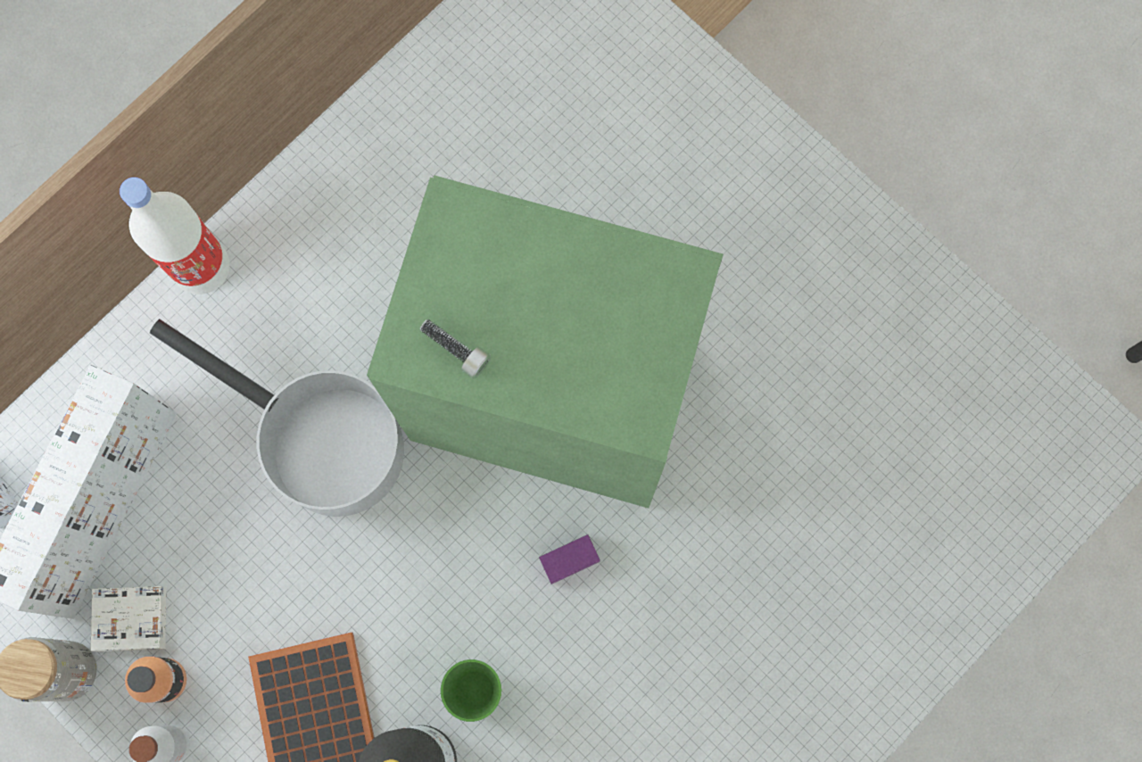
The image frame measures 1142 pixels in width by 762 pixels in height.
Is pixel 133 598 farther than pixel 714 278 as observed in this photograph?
Yes

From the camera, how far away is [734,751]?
1834 mm

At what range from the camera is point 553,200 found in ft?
6.487

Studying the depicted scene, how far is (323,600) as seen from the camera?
1.873 metres

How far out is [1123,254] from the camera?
102.00 inches

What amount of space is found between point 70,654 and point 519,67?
93.5 centimetres

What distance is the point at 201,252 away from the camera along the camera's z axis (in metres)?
1.835

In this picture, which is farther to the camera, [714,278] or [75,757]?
[75,757]

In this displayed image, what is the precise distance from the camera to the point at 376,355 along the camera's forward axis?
1543 millimetres

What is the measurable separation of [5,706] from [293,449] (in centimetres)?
89.8

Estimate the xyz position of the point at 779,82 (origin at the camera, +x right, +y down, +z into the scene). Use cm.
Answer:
(36.7, -52.5, 265.8)

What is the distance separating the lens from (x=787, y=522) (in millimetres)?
1890

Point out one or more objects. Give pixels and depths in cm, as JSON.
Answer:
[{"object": "pot", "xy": [314, 433], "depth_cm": 191.2}]

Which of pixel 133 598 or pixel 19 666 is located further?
pixel 133 598

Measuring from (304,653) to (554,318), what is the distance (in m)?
0.582

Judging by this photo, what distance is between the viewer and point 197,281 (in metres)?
1.900

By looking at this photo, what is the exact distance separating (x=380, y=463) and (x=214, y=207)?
22.17 inches

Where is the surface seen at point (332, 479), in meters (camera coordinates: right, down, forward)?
(-0.300, 0.124, 1.900)
